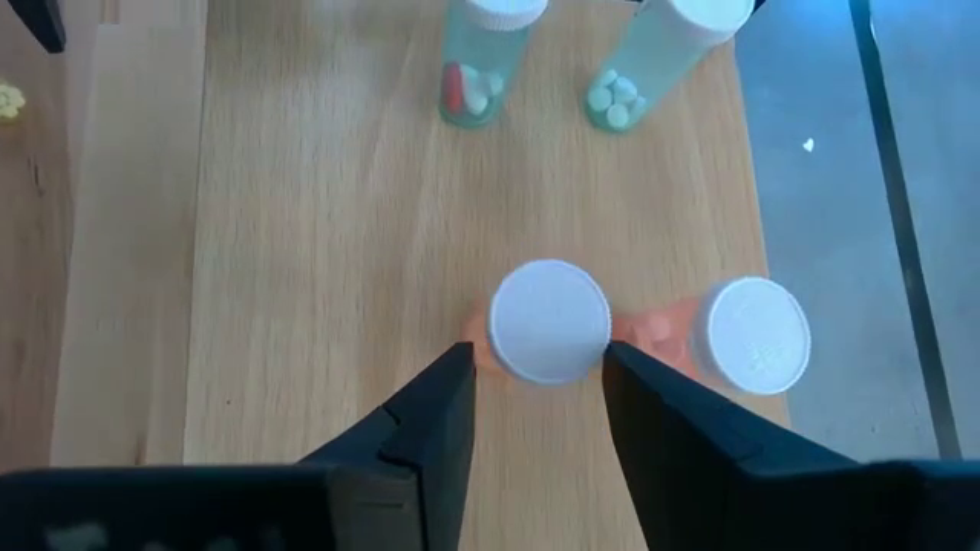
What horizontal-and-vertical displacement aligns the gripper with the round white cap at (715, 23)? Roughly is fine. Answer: Right: 2 in, then up: 3 in.
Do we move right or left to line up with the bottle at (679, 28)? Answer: Right.
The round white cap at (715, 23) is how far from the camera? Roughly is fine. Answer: 5 in.
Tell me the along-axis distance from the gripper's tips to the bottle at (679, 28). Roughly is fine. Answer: 2 in.
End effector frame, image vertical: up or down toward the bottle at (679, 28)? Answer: Up.
